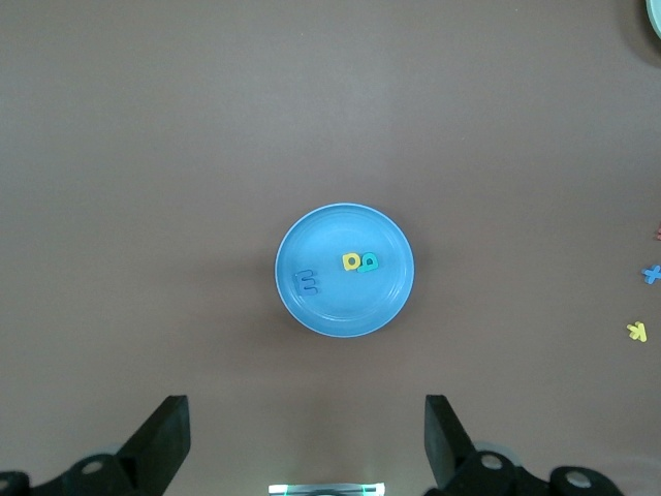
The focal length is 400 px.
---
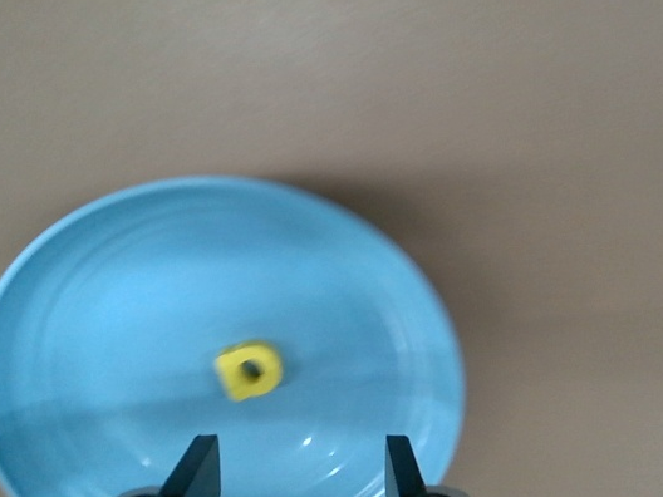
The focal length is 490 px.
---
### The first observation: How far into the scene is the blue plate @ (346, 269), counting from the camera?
The blue plate @ (346, 269) sits about 58.7 centimeters away.

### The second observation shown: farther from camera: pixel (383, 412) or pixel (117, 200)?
That would be pixel (383, 412).

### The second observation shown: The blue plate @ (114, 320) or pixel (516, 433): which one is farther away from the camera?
Pixel (516, 433).

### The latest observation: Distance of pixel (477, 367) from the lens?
Roughly 22.8 centimeters.

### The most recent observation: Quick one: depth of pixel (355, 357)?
It's roughly 21.1 centimeters from the lens.

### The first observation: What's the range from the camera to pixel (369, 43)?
Roughly 53.4 centimeters.

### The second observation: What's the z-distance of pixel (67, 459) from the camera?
Looks like 21.0 centimeters.

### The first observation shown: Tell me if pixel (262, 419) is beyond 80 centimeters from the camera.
Nope.

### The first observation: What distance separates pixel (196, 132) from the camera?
Pixel (196, 132) sits about 55.0 centimeters away.

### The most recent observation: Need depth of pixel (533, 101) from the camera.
Close to 19.7 centimeters.

